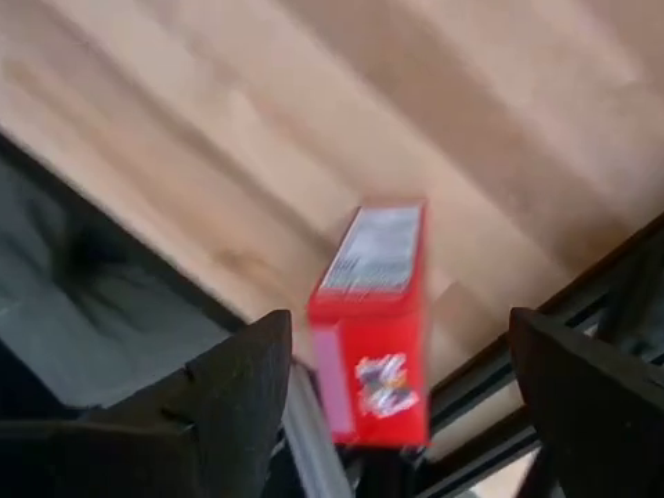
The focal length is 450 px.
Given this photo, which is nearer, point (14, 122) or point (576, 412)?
point (576, 412)

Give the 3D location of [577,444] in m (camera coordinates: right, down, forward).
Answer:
(0.043, 0.034, 0.075)

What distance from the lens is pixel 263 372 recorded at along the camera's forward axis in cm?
8.4

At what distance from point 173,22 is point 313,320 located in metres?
0.198

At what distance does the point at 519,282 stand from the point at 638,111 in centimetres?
11.7

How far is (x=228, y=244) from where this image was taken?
12.55 inches

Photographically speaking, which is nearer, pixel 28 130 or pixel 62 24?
pixel 62 24

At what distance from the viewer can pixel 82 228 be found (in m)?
0.349

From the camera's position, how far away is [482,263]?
28.1cm

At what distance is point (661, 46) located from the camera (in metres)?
0.209

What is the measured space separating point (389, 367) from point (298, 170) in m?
0.149

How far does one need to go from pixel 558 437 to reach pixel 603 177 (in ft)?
0.683

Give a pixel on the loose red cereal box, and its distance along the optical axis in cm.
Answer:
(372,325), 17.2 cm

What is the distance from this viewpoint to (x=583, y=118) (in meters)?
0.231

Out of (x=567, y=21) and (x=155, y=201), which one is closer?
(x=567, y=21)

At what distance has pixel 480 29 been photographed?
226 millimetres

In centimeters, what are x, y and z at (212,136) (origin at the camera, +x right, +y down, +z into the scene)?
(-7.4, -7.1, 28.7)

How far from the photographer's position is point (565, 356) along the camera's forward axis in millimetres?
78
